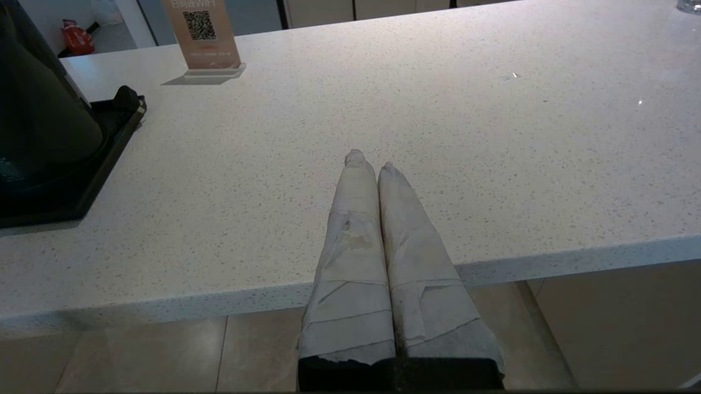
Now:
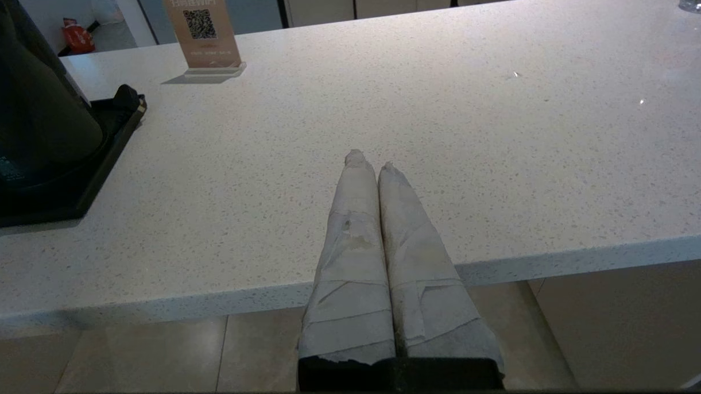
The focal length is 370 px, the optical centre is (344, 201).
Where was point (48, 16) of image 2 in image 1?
[48, 17]
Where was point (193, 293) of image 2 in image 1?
[193, 293]
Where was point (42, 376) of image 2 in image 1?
[42, 377]
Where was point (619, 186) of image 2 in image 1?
[618, 186]
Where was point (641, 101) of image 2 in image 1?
[639, 102]
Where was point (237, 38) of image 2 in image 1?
[236, 39]
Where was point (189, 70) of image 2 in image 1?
[188, 71]
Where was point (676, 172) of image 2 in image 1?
[674, 172]
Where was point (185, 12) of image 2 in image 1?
[185, 14]
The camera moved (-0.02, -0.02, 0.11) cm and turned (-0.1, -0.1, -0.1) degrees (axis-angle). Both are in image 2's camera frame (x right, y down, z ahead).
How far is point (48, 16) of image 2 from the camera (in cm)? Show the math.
Match in image 1: (48, 17)
Lens distortion: small
Without the rotation = (48, 17) rotated by (0.1, 0.1, 0.1) degrees = (49, 16)
Disparity in x = 49 - 48 = 1 px, too small to triangulate
Depth by eye ~ 271.7 cm
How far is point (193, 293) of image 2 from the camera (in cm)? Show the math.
Match in image 1: (193, 293)
Lens distortion: small
Without the rotation = (193, 293) rotated by (0.1, 0.1, 0.1) degrees = (194, 292)
Disparity in x = 194 - 193 = 1 px, too small to triangulate
Depth by eye ~ 32.0 cm
